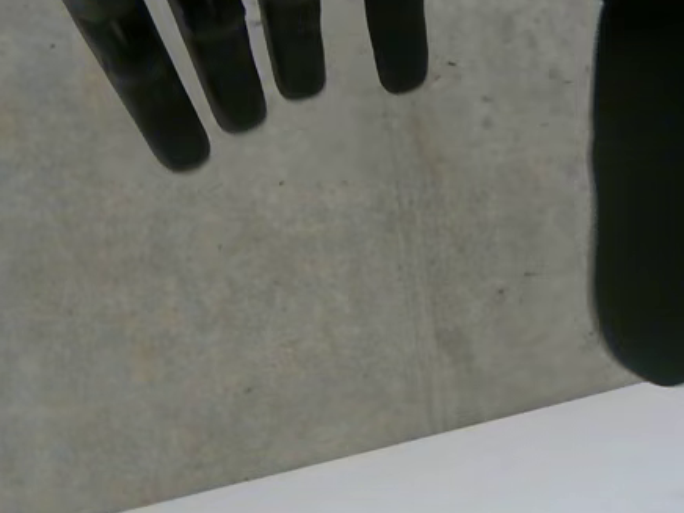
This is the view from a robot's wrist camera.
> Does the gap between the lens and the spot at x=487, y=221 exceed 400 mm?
yep
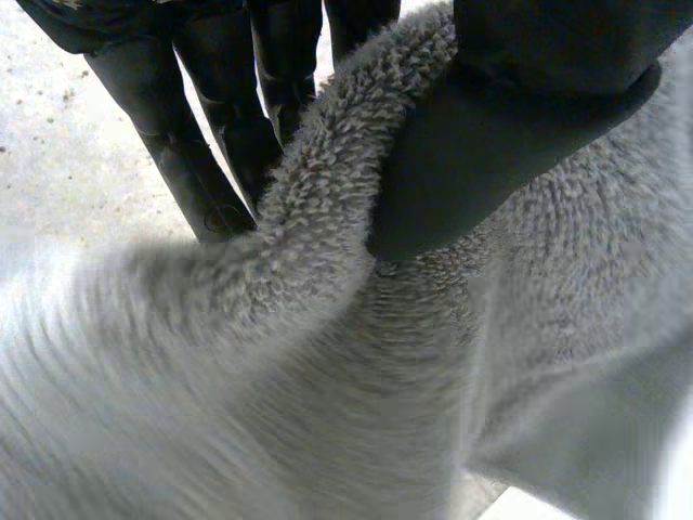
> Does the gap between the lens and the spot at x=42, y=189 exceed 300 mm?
yep
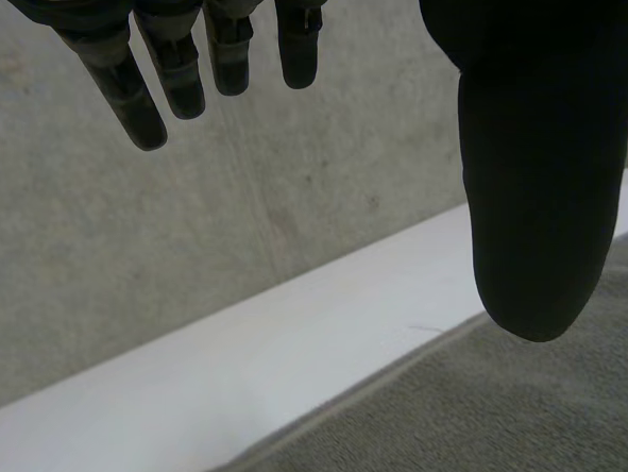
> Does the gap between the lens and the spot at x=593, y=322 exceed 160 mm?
yep
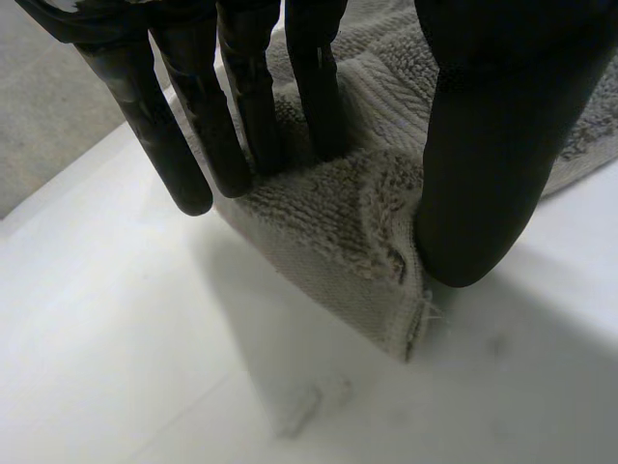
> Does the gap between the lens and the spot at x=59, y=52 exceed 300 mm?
yep
